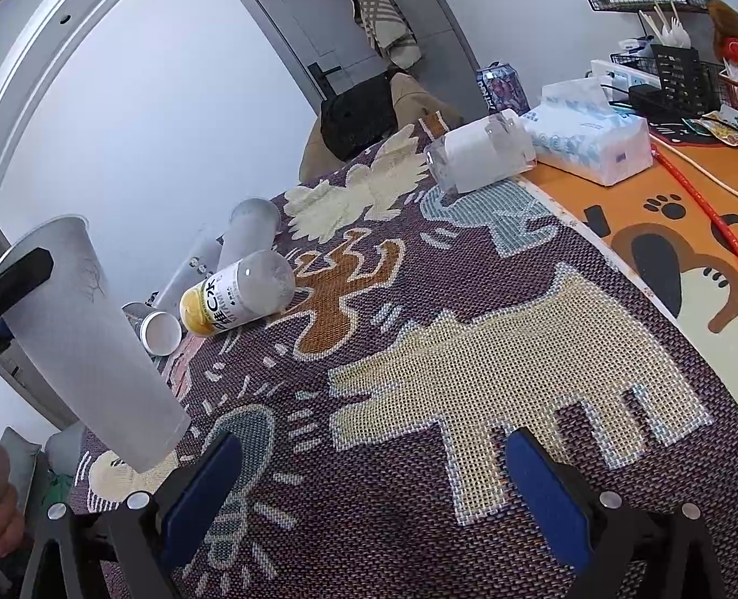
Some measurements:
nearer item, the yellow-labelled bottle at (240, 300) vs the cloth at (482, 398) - The cloth
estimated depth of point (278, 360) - 264 millimeters
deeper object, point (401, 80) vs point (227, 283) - Point (401, 80)
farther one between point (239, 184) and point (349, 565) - Point (239, 184)
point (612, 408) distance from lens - 112 millimeters
